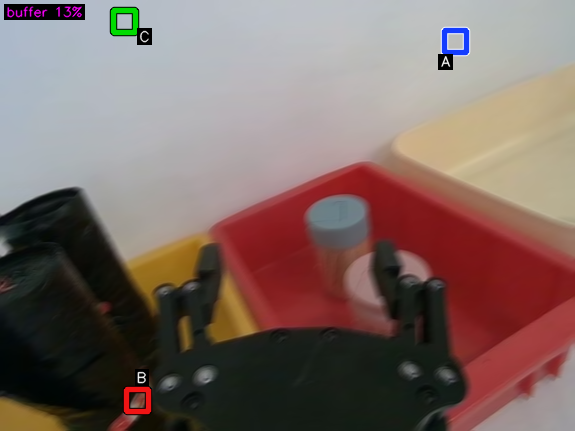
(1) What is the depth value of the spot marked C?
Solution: 27.0 cm from the camera.
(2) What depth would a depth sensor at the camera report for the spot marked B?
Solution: It's 18.5 cm away.
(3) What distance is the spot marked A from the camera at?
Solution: Depth: 39.7 cm.
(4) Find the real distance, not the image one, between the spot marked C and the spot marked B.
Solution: 26.5 cm
